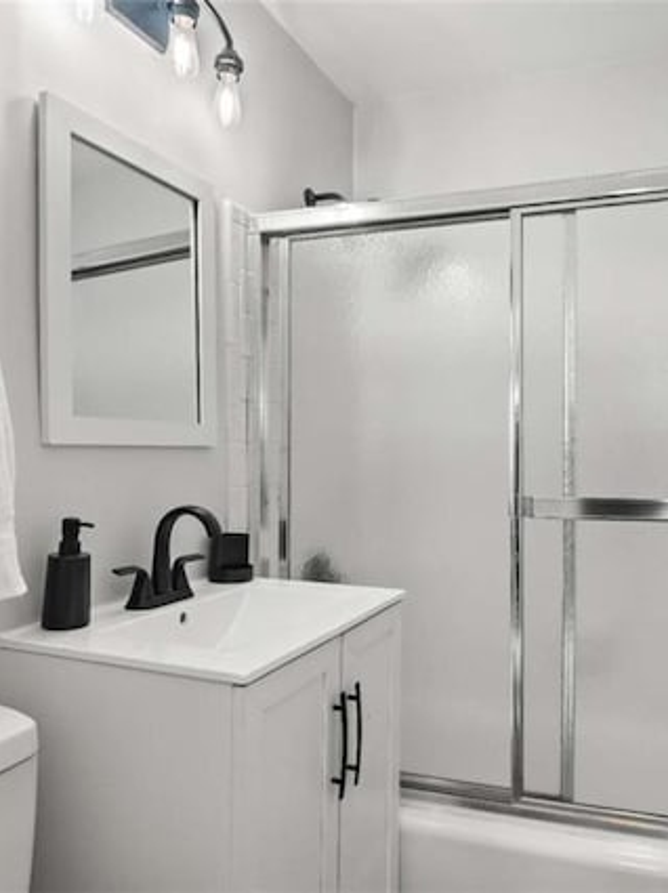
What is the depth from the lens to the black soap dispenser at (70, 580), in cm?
121.4
